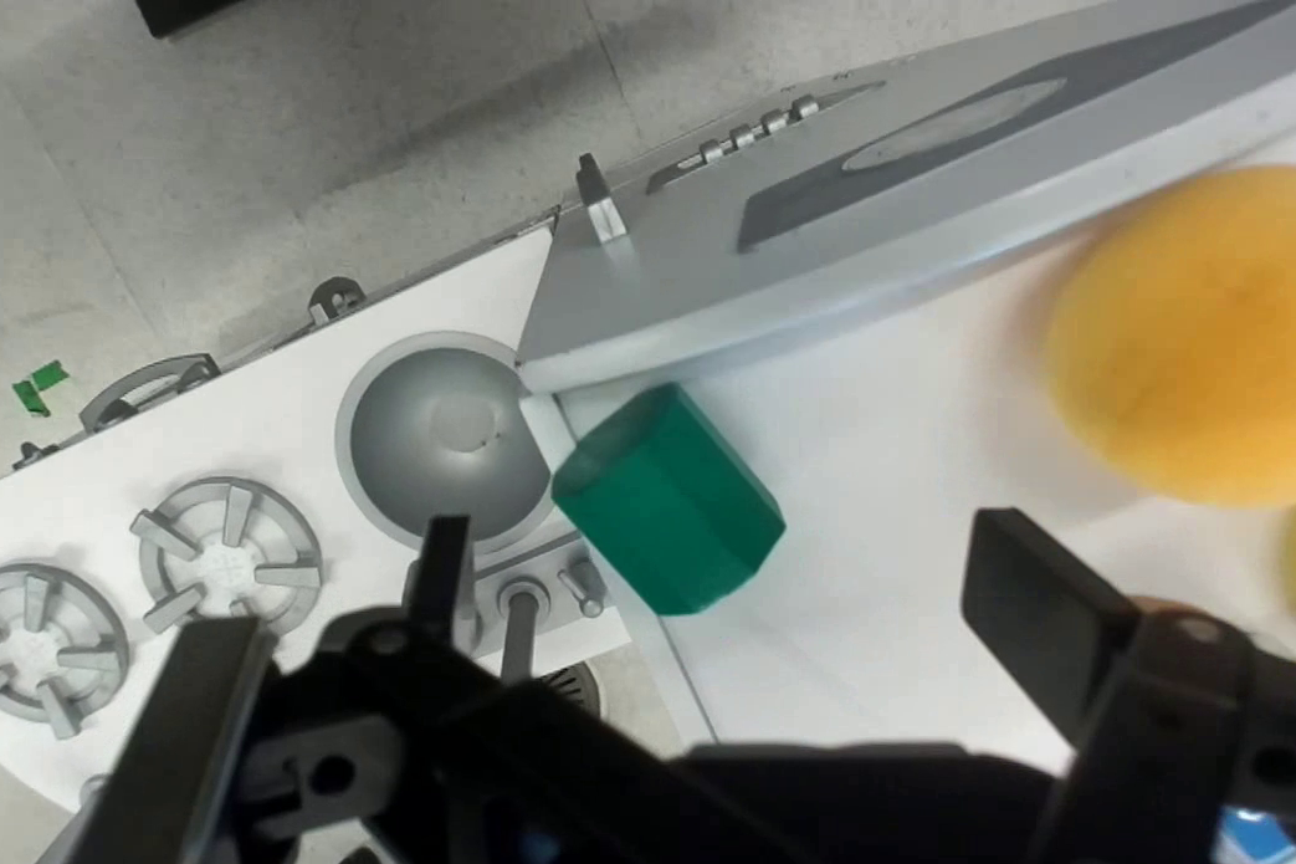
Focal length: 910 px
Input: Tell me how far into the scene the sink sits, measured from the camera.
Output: Roughly 65.3 cm.
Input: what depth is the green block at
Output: Roughly 19.7 cm.
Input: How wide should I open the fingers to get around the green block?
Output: Roughly 5.0 cm.
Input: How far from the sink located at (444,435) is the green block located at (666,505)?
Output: Roughly 46.9 cm.
